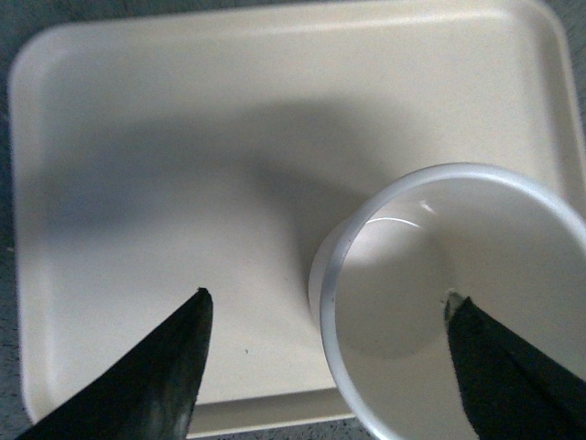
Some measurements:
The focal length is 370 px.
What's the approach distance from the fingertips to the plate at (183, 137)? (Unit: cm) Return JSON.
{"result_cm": 11.0}

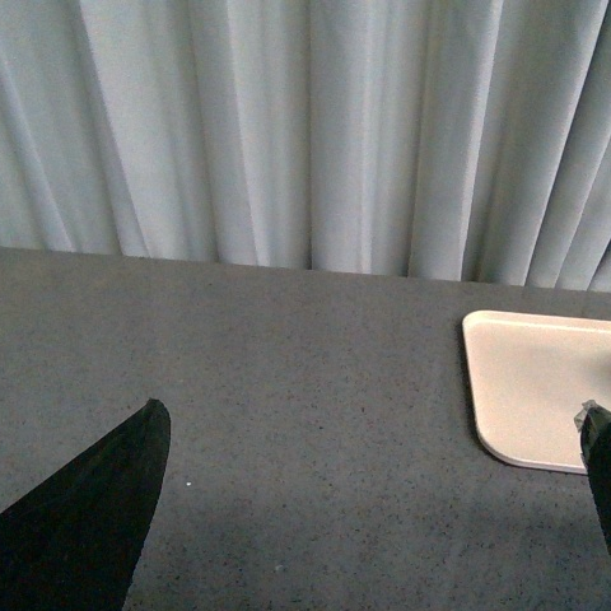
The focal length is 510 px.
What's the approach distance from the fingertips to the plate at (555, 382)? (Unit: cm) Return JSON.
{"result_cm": 30.9}

